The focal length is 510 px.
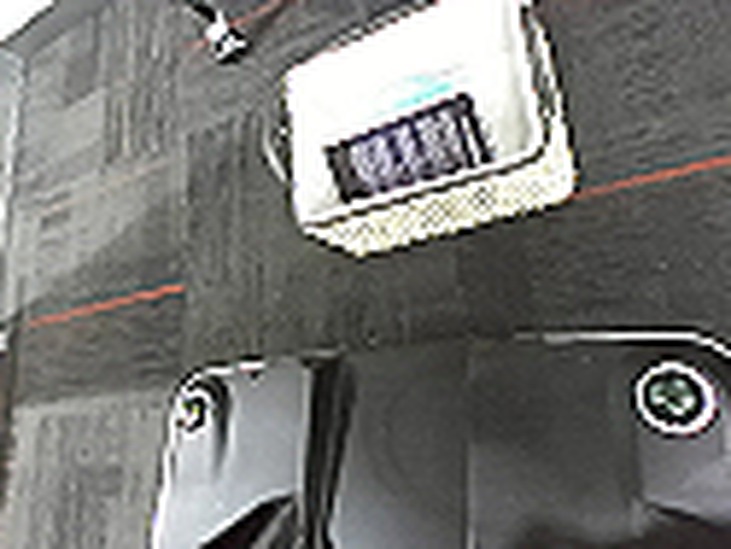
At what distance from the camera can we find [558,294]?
72.9 centimetres

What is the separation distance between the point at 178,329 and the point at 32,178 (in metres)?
0.882

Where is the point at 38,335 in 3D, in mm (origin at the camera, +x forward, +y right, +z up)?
(1409, -893, -168)

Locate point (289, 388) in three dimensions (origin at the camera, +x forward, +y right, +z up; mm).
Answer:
(596, -88, -133)

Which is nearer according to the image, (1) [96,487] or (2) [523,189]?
(2) [523,189]

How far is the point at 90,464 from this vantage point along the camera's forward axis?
1194mm

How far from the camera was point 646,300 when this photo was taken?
0.668 meters

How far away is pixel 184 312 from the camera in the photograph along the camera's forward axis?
1.127 metres

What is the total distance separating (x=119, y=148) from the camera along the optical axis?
137.6 centimetres

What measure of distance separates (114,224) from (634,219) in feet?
3.921

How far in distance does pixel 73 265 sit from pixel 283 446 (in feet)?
3.569

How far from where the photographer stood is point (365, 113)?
93.6 centimetres

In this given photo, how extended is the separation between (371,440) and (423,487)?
0.251ft

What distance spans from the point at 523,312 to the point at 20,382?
53.96 inches

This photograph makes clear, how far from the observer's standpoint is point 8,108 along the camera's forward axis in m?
1.777

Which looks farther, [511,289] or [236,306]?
[236,306]

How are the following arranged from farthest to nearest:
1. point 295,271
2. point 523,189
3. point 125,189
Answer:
1. point 125,189
2. point 295,271
3. point 523,189

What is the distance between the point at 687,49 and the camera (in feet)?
2.291

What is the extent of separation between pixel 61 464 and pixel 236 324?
633 mm

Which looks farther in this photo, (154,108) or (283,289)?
(154,108)

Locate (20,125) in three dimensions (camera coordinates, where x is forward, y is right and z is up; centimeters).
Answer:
(171.1, -113.9, 49.3)

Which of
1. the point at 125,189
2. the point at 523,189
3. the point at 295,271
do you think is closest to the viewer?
the point at 523,189

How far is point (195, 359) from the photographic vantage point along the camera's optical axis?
1.082 metres
